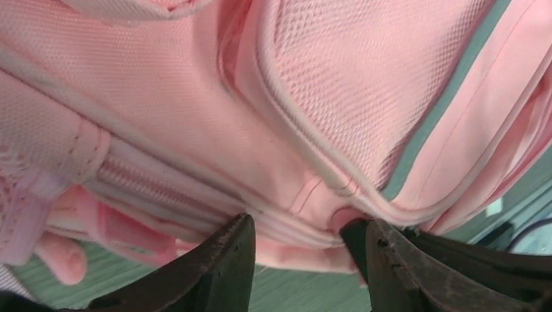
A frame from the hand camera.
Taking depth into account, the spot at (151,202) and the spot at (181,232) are 1.7 cm apart.
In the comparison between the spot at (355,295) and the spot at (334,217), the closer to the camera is the spot at (334,217).
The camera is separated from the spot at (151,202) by 12.3 cm.
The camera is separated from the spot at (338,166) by 14.0 cm.
